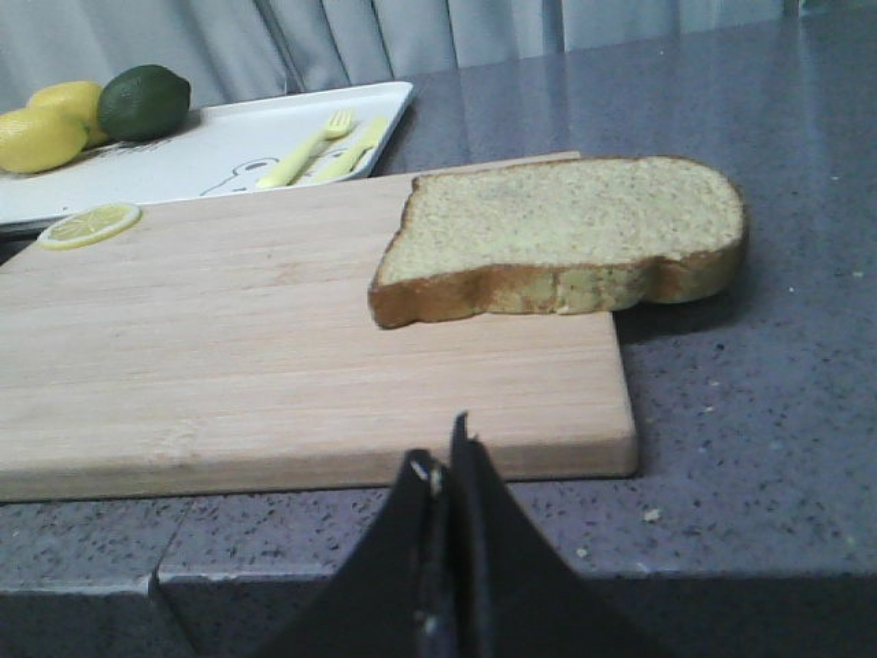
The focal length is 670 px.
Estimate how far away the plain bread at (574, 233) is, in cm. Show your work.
Actual size ~ 14.1 cm
Edge pixels: (387, 248), (746, 220)
Size in the image = sqrt((746 - 387)**2 + (248 - 220)**2) = 360 px
Depth = focal length * actual size / size in the image = 670 * 14.1 / 360 = 26.2 cm
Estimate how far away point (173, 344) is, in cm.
27.8
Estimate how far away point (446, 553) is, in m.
0.093
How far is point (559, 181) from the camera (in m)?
0.315
